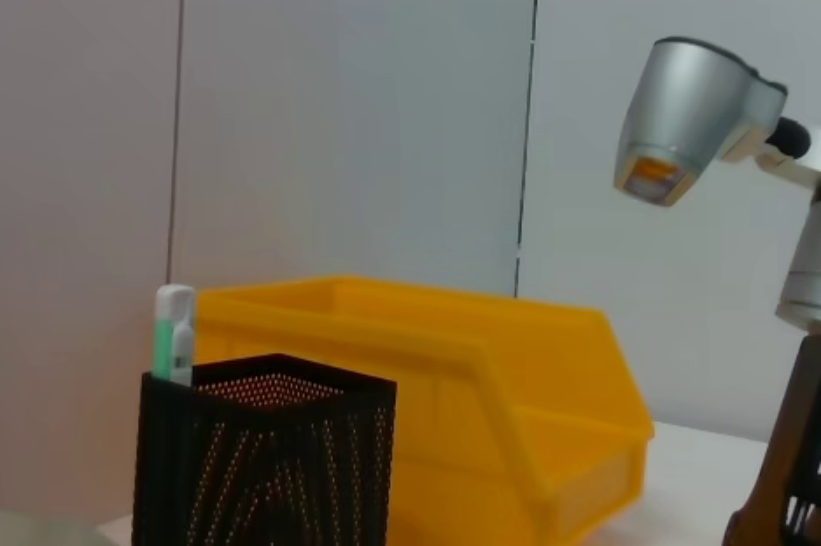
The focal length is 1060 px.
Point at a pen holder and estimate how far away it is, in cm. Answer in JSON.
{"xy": [259, 497], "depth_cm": 37.7}
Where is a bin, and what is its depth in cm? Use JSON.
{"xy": [461, 445], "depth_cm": 47.6}
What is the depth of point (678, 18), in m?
0.856
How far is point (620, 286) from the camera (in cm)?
88.2
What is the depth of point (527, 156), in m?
0.914
